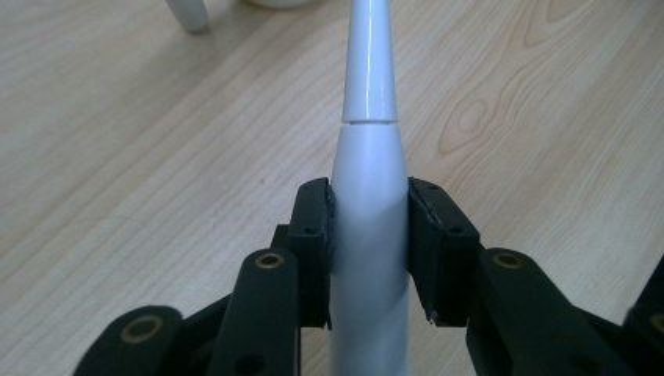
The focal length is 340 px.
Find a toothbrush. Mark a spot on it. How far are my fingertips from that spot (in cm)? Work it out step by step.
Where the fingertips would meet: pixel (362, 194), depth ≈ 11.2 cm
Toothbrush: pixel (370, 177), depth ≈ 9.3 cm
Forward = object depth − fingertip depth = 9.3 − 11.2 = -1.9 cm
Right of the fingertips ≈ 0.1 cm
Down from the fingertips ≈ -0.5 cm
Distance = √(forward² + right² + down²) = √((-1.9)² + 0.1² + (-0.5)²) = 2.0 cm
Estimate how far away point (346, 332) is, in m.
0.096
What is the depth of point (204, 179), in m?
0.181
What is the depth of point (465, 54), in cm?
21.2
